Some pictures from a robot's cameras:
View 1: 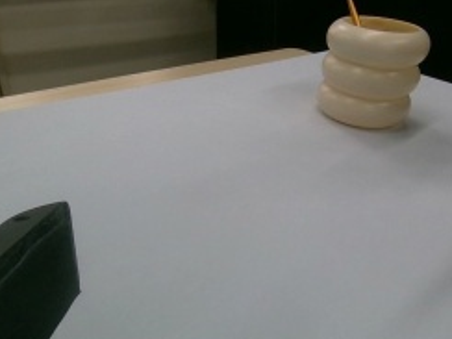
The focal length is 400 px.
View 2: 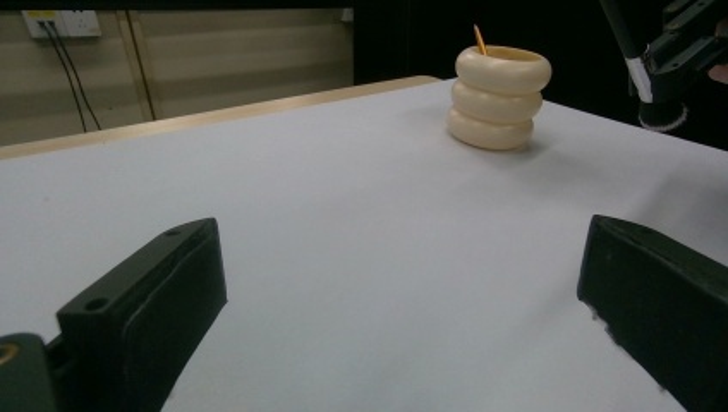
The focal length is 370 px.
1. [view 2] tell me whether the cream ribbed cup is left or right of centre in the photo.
Right
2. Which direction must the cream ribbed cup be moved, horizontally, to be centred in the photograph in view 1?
Left
